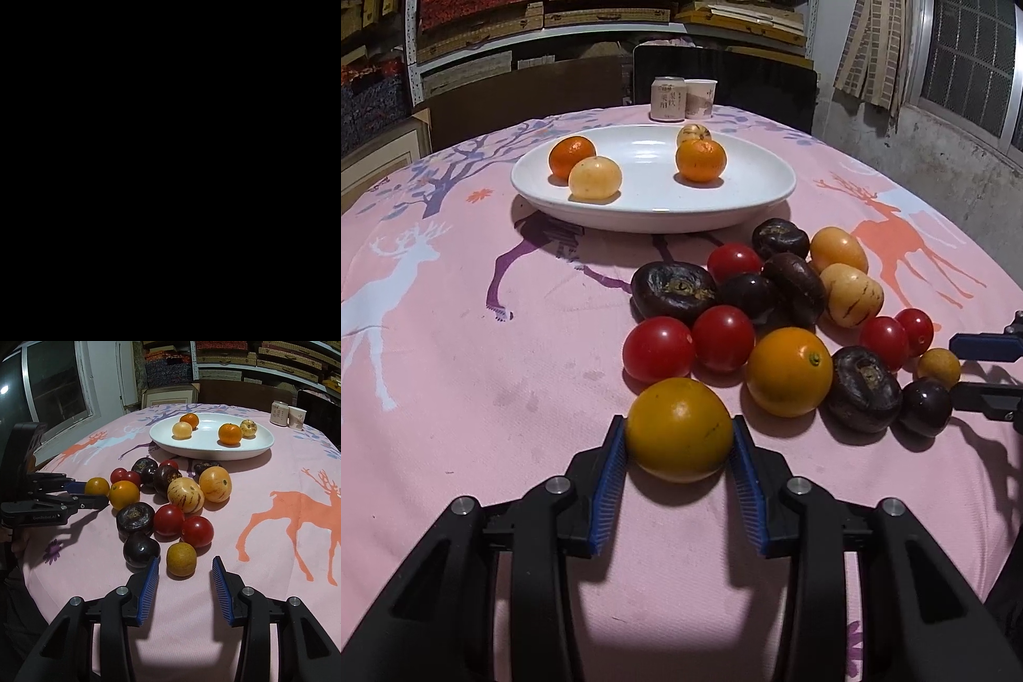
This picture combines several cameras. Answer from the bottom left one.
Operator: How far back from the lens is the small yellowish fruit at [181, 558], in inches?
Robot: 4.8 in, roughly.
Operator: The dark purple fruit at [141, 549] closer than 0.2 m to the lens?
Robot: yes
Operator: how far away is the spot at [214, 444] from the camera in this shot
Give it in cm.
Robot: 28.9 cm from the camera.
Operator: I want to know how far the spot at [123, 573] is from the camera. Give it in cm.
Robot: I'd estimate 13.9 cm.
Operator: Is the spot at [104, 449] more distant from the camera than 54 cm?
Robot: no
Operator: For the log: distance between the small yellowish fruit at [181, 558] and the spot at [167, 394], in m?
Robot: Straight line: 1.698 m.
